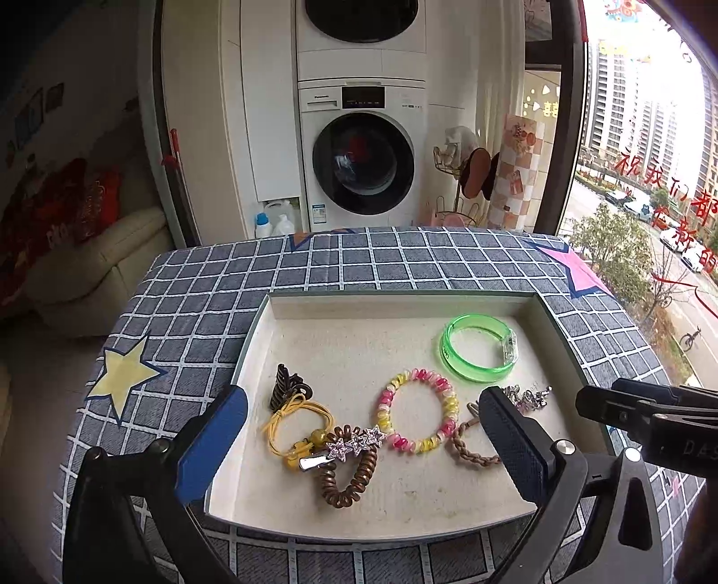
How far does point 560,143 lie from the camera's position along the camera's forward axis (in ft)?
2.514

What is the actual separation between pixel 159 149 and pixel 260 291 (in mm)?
1033

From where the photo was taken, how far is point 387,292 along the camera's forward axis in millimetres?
268

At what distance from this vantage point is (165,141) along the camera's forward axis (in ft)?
2.467

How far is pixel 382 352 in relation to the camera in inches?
9.80

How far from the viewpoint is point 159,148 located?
75.9 cm

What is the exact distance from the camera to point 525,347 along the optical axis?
24.6 centimetres

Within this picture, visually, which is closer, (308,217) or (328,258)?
(328,258)

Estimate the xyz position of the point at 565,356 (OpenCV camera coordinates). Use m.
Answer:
(0.192, 0.046, 0.208)

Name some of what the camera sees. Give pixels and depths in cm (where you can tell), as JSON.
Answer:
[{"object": "yellow hair tie", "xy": [297, 424]}, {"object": "cream sofa", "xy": [94, 265]}, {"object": "shallow white tray", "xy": [359, 521], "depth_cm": 14.2}, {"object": "green bangle", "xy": [477, 352]}, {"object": "star hair clip", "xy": [355, 442], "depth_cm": 16.8}, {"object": "window", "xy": [650, 179]}]

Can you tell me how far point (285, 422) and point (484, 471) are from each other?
156 mm

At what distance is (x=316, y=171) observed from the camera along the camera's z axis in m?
1.205

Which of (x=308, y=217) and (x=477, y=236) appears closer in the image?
(x=477, y=236)

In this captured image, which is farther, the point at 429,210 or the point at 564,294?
the point at 429,210

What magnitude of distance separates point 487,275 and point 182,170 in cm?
109.6

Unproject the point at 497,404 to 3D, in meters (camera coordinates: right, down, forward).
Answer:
(0.051, 0.036, 0.090)

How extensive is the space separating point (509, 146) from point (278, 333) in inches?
40.58

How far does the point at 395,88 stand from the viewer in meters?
0.972
